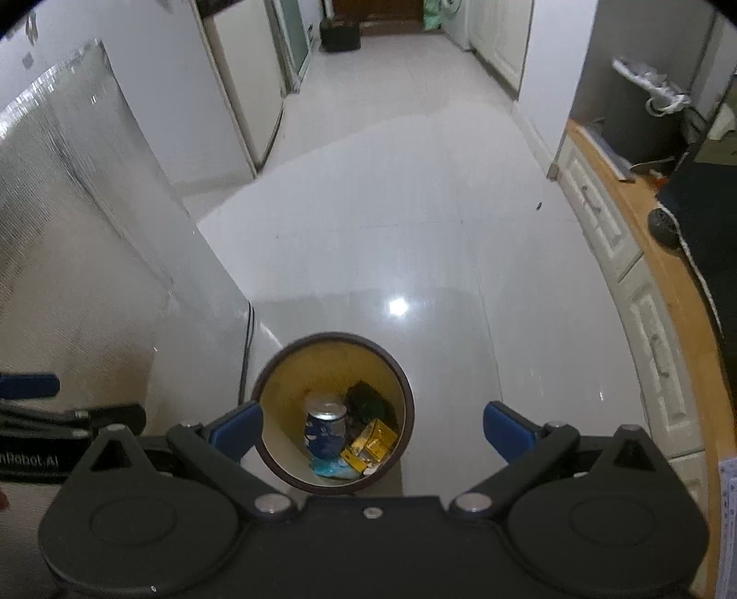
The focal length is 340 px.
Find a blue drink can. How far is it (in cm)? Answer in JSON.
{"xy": [326, 410], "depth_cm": 59.5}
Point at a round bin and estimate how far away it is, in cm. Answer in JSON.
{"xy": [328, 362], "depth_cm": 62.7}
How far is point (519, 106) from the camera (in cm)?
117.6
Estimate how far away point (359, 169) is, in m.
1.117
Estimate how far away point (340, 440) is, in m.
0.609
